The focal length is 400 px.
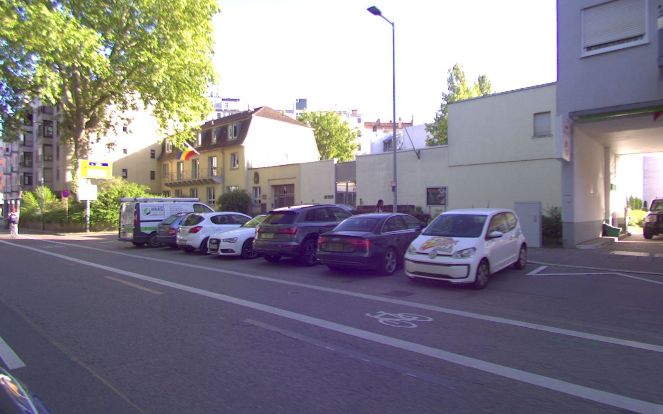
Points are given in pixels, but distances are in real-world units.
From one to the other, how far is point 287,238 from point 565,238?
8.44 m

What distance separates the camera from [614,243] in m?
13.7

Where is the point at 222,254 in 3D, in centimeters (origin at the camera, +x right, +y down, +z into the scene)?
(-338, 142, 1237)

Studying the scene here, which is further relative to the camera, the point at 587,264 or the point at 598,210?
the point at 598,210

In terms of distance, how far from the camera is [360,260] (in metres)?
8.64

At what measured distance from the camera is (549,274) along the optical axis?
854 centimetres

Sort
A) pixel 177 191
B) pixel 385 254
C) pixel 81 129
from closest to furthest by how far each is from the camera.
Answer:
pixel 385 254
pixel 81 129
pixel 177 191

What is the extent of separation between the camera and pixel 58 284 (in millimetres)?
8335

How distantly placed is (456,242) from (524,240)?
8.37 feet

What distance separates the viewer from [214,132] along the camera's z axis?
141ft

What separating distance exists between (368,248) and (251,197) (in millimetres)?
30317

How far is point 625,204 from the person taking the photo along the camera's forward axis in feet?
67.0

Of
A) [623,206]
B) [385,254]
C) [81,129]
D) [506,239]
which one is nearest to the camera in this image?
[506,239]

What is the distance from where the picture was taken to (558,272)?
28.9ft

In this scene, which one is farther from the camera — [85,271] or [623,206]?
[623,206]

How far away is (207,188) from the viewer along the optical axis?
42.8m

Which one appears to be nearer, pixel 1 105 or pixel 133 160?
pixel 1 105

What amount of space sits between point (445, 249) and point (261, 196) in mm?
31330

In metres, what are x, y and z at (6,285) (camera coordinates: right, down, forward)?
(-6.46, 1.53, 8.03)

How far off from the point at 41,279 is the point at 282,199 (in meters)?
27.7

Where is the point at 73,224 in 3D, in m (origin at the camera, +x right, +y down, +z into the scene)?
(-18.46, 1.19, 28.73)

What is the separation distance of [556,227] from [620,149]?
724cm

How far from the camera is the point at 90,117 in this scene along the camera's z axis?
104 feet
